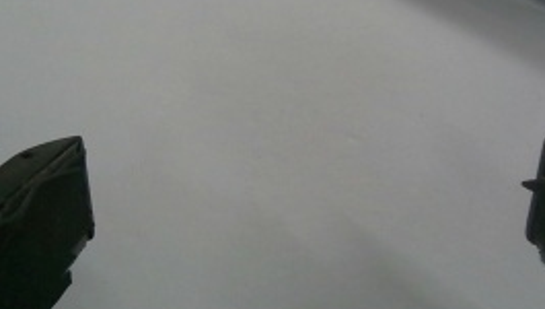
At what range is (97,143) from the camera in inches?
6.00

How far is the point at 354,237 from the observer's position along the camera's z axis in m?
0.139

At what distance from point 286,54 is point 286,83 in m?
0.014

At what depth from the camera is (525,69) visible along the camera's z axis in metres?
0.172

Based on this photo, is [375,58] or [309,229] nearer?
[309,229]

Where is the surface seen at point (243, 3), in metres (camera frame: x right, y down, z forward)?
(-0.012, -0.064, 0.186)

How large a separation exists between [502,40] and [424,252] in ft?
0.323

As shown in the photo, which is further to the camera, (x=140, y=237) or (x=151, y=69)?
(x=151, y=69)

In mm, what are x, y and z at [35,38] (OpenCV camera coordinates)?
(-94, -46, 174)

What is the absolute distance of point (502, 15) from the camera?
0.609ft

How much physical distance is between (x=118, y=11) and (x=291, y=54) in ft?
0.246

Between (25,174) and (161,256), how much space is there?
6.7cm

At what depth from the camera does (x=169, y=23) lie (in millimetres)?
179

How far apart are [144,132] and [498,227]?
0.120 metres

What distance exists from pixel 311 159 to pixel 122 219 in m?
0.063

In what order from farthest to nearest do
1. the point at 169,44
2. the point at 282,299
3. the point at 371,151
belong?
1. the point at 169,44
2. the point at 371,151
3. the point at 282,299

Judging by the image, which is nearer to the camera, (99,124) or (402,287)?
(402,287)

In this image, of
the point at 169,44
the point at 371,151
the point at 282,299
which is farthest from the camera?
the point at 169,44

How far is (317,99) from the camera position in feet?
0.536

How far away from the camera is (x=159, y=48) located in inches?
6.81

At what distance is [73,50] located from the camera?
0.563 feet

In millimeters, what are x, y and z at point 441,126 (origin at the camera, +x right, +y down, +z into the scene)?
(60, -10, 159)

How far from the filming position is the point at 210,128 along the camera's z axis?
156 mm
